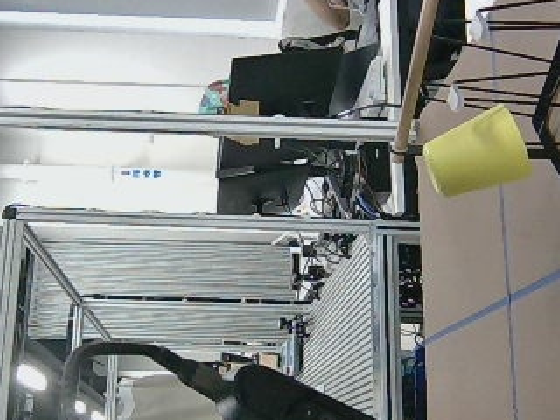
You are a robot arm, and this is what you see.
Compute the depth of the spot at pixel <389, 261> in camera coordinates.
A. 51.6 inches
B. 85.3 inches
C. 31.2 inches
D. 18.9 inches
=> B
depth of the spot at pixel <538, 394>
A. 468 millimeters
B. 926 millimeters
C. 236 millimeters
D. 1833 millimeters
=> B
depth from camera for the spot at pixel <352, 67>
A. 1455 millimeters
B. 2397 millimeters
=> B
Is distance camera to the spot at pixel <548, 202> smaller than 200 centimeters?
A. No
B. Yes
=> B
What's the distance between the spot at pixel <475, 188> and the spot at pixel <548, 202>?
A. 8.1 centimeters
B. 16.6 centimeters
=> B
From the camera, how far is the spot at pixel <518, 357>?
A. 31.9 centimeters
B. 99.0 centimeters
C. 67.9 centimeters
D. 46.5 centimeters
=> B
